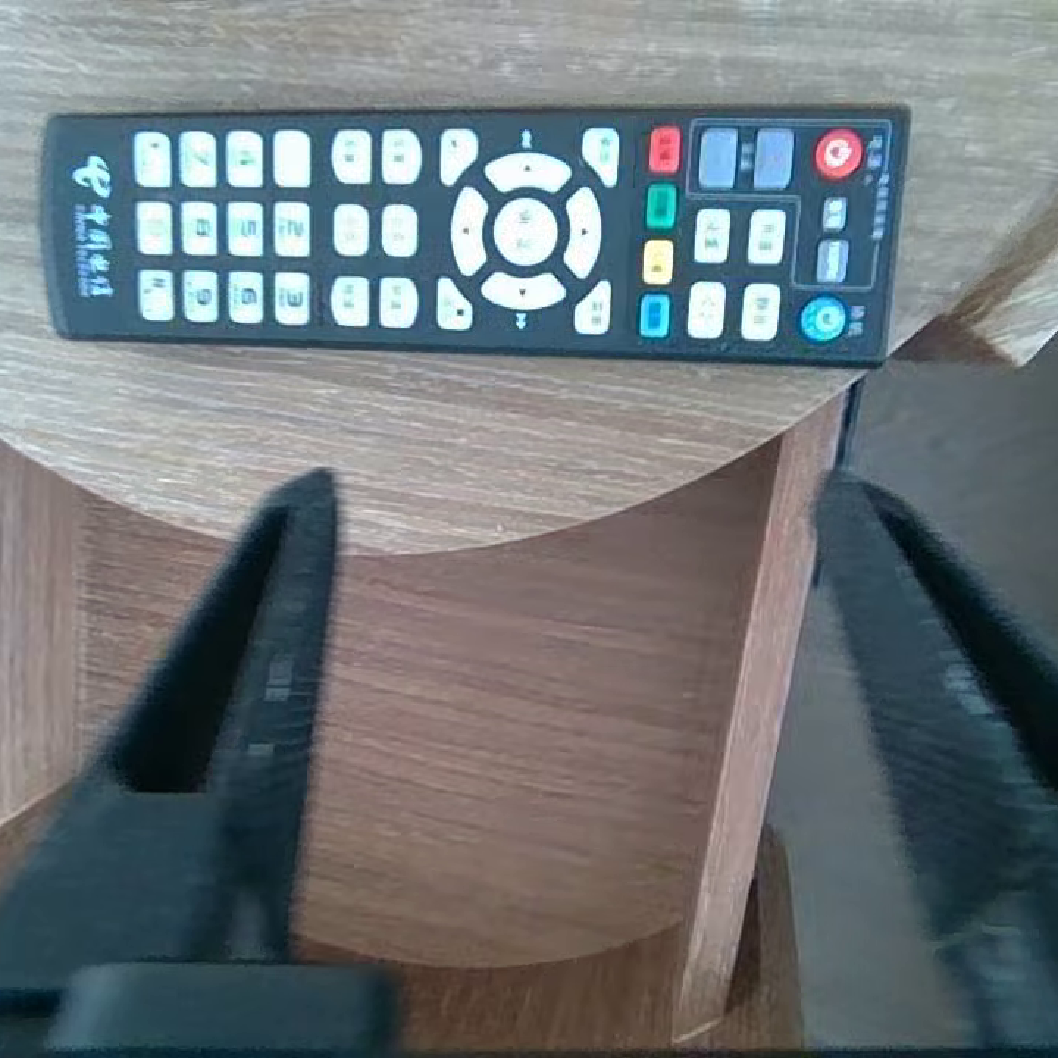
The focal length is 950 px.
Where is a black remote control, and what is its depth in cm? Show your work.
Pixel: (570, 232)
Endpoints: (43, 236), (894, 236)
Size in the image = 894 − 43 = 851 px
Actual size ≈ 18.8 cm
Depth = focal length × actual size / size in the image = 950 × 18.8 / 851 = 21.0 cm
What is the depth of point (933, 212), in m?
0.19
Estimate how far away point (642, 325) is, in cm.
19.3
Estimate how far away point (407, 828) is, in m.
0.36
